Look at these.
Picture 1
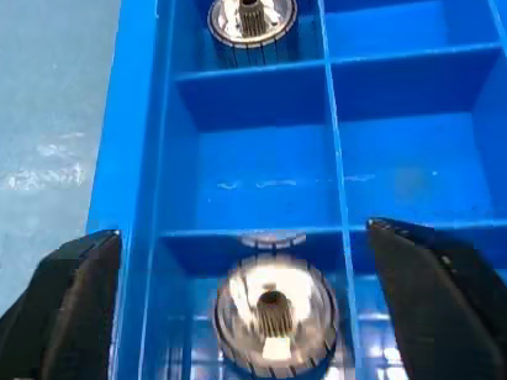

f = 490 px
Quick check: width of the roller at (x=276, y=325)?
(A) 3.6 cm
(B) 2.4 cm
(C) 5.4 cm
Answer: (A)
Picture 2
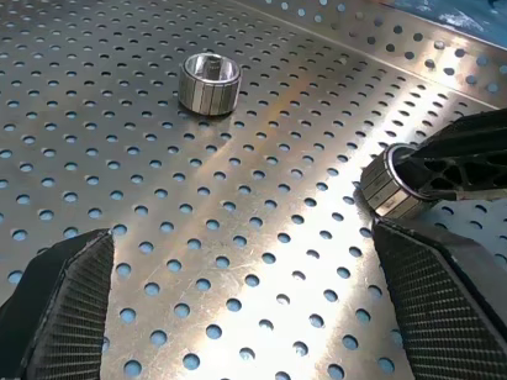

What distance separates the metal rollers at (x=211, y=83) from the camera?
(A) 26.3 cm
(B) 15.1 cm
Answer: (A)
